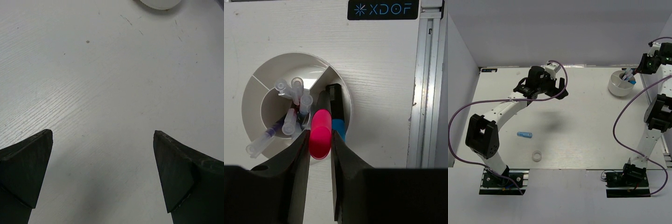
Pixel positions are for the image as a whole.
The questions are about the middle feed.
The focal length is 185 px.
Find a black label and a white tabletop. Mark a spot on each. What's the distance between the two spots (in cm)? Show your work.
Black label: at (383, 8), depth ~ 29.5 cm
White tabletop: at (376, 55), depth ~ 30.1 cm
Difference across the image ~ 7.6 cm
Depth difference = 30.1 - 29.5 = 0.6 cm
Total distance = sqrt(difference across the image**2 + depth difference**2) = sqrt(7.6**2 + 0.6**2) = 7.6 cm
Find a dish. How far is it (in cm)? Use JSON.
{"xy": [253, 95], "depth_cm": 26.0}
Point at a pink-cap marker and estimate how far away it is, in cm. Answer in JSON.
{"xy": [321, 121], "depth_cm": 13.7}
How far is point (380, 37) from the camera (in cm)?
29.9
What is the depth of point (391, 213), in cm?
3.0
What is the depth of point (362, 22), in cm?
30.3
